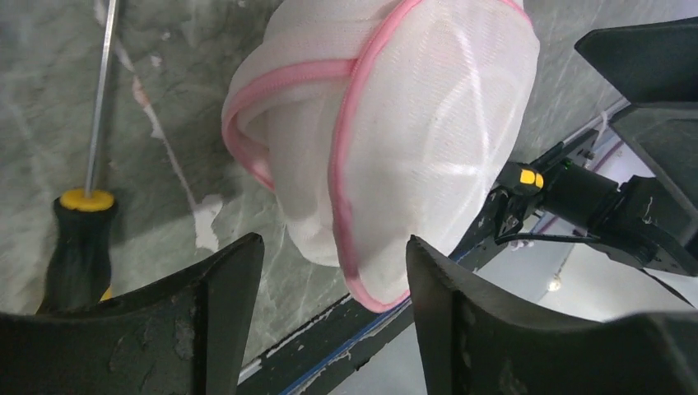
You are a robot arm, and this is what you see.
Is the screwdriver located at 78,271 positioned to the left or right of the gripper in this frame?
Left.
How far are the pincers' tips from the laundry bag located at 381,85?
~7 centimetres.
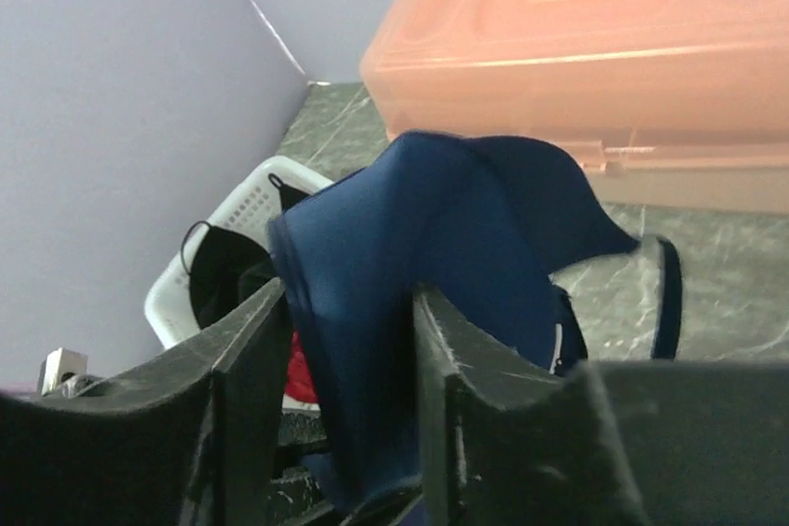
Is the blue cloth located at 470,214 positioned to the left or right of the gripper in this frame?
Right.
